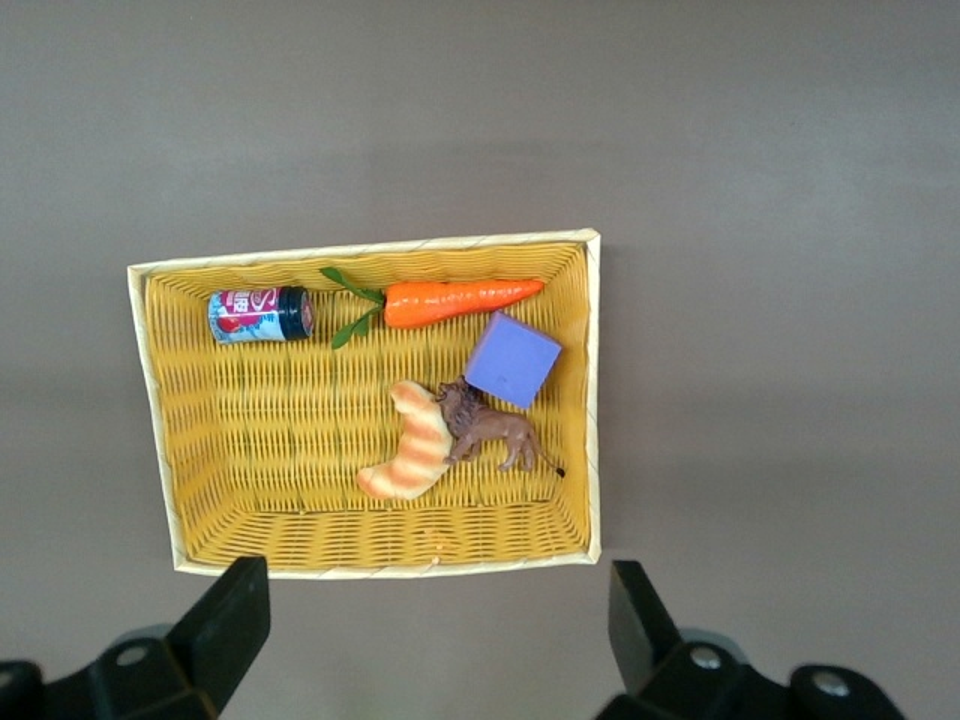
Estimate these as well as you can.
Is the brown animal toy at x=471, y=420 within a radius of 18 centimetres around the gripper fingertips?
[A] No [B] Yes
[A] No
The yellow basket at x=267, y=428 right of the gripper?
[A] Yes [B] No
[B] No
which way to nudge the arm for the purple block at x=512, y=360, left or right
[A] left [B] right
[B] right
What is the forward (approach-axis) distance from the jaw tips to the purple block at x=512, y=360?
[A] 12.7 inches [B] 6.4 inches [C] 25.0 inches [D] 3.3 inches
[A] 12.7 inches
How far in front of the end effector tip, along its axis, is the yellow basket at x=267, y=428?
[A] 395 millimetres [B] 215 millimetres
[A] 395 millimetres
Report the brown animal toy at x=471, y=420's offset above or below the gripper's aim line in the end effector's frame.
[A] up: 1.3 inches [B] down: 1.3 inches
[B] down: 1.3 inches
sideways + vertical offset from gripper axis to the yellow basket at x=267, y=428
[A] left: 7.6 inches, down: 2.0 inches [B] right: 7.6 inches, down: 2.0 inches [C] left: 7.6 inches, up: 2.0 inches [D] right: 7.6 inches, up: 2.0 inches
[A] left: 7.6 inches, down: 2.0 inches
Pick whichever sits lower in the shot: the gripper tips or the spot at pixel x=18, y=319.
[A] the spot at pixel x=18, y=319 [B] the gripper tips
[B] the gripper tips
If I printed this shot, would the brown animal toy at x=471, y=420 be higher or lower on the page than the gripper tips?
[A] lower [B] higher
[B] higher
